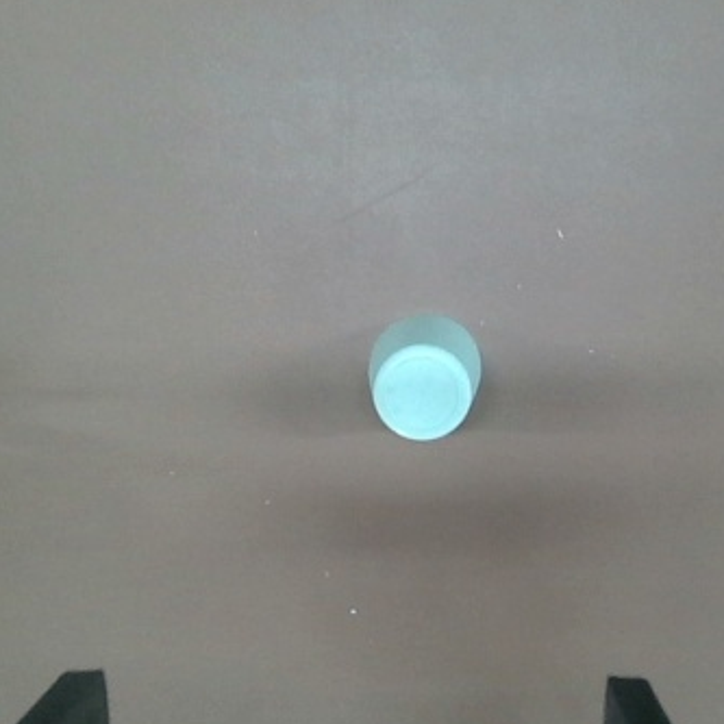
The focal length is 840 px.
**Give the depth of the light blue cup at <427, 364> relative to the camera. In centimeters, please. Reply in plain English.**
The light blue cup at <427, 364> is at a depth of 47.5 centimeters.

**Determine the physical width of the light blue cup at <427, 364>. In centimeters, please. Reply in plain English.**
The span of the light blue cup at <427, 364> from edge to edge is 6.3 centimeters.

